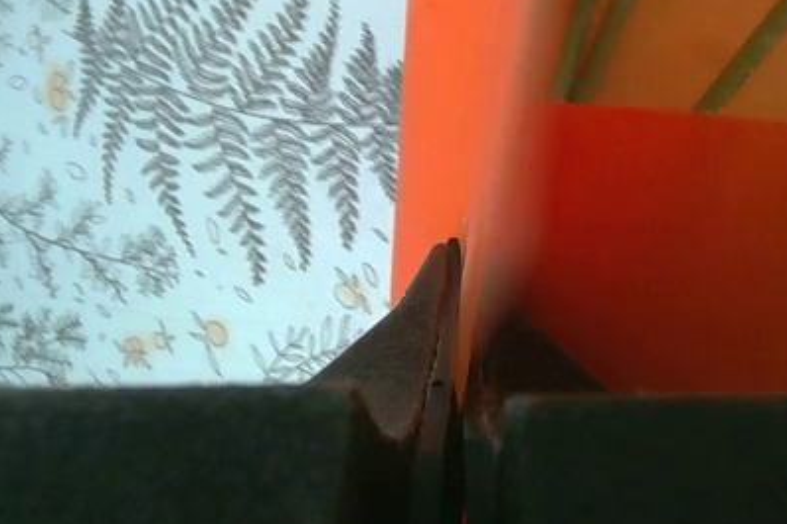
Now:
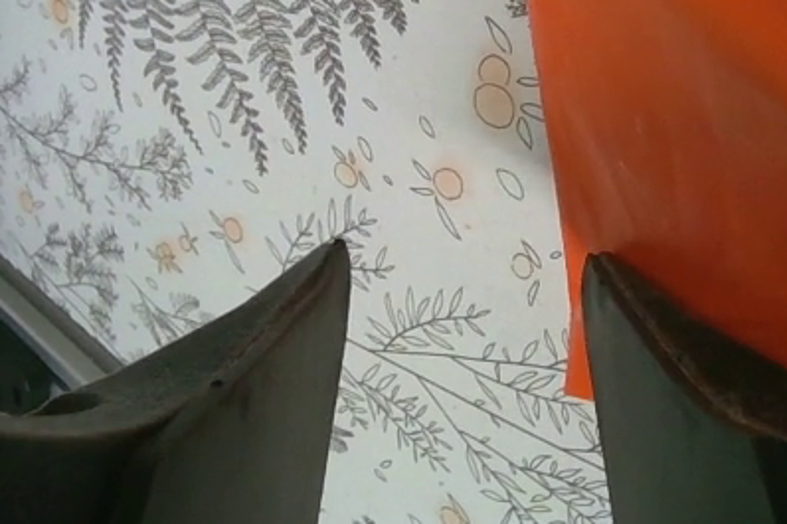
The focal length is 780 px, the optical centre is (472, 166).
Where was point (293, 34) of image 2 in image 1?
[310, 160]
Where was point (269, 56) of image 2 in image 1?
[282, 176]
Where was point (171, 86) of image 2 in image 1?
[170, 188]
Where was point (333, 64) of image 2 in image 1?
[347, 193]
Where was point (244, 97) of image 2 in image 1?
[249, 210]
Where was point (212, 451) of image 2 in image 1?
on the gripper
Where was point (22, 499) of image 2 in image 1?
on the gripper
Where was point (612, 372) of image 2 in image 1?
on the gripper
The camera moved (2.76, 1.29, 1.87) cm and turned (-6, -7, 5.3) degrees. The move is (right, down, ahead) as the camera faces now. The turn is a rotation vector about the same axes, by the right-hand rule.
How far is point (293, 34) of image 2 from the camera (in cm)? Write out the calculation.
Match in image 1: (310, 160)
Lens distortion: small
Corrected for the turn = (310, 160) rotated by (6, 7, -5.3) degrees = (403, 89)
Shift in x = 403 - 293 = 110 px
Pixels from centre = 403 - 472 = -69 px
Depth = (focal length * move right - pixels from centre * move ahead) / shift = (780 * 2.76 - (-69) * 1.87) / 110 = (2152.8 - (-129.03)) / 110 = 2281.83 / 110 = 20.7 cm
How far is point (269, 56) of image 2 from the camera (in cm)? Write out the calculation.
Match in image 1: (282, 176)
Lens distortion: small
Corrected for the turn = (282, 176) rotated by (6, 7, -5.3) degrees = (378, 108)
Shift in x = 378 - 269 = 109 px
Pixels from centre = 378 - 472 = -94 px
Depth = (focal length * move right - pixels from centre * move ahead) / shift = (780 * 2.76 - (-94) * 1.87) / 109 = (2152.8 - (-175.78)) / 109 = 2328.58 / 109 = 21.4 cm
